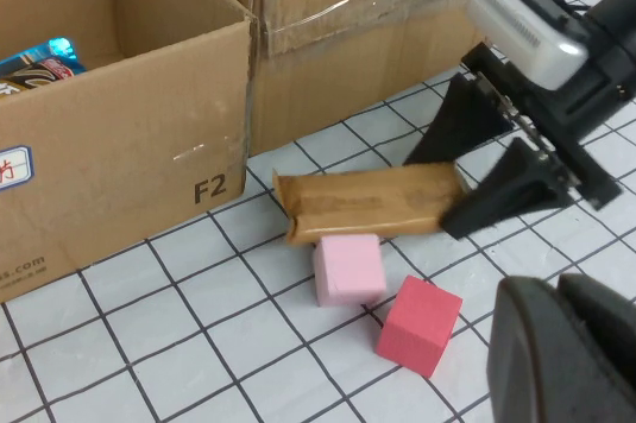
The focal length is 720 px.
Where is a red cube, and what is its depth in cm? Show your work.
Pixel: (417, 324)
Edges: (400, 364), (437, 287)
Size in the image = √((437 − 400)² + (364 − 287)²) = 85 px
Real size ≈ 4.9 cm
Distance = focal length × real size ÷ size in the image = 720 × 4.9 ÷ 85 = 41.5 cm
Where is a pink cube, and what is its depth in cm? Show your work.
Pixel: (350, 269)
Edges: (314, 270), (384, 270)
Size in the image = 384 − 314 = 70 px
Real size ≈ 4.3 cm
Distance = focal length × real size ÷ size in the image = 720 × 4.3 ÷ 70 = 44.2 cm
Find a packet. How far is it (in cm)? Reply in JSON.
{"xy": [367, 200], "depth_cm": 46.0}
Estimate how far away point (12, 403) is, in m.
0.400
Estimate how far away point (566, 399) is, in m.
0.075
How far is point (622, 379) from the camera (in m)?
0.080
